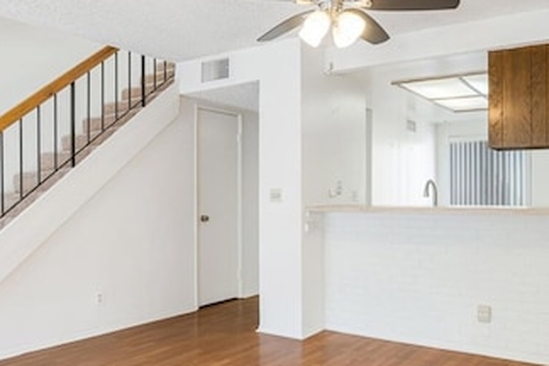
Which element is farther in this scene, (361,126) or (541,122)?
(361,126)

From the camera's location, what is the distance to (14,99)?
5.06 meters

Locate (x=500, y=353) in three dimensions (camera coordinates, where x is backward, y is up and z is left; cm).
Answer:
(-366, -131, -174)

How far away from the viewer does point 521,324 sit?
11.8 ft

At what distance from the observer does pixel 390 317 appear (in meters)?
4.24

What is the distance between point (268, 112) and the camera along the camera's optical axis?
4.51m

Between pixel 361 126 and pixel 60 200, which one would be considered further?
pixel 361 126

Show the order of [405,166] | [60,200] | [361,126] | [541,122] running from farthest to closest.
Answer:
[405,166], [361,126], [60,200], [541,122]

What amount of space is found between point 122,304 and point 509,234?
11.5ft

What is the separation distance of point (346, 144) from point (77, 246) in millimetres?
2633

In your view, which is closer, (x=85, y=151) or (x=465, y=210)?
(x=465, y=210)

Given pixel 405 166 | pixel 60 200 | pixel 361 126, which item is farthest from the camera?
pixel 405 166

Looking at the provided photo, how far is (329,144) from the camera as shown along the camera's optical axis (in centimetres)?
469

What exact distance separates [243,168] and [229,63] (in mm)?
1604

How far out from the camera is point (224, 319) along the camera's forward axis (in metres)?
5.06

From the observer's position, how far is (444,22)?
3.78 meters

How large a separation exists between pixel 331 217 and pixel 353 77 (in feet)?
4.69

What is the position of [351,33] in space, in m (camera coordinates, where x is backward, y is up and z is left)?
(-2.64, 0.79, -0.42)

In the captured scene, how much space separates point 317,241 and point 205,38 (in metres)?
2.03

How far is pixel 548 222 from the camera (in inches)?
138

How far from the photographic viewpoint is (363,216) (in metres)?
4.42

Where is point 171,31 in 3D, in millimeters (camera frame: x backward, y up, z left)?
(-4226, 1236, 821)

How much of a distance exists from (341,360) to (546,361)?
1501mm
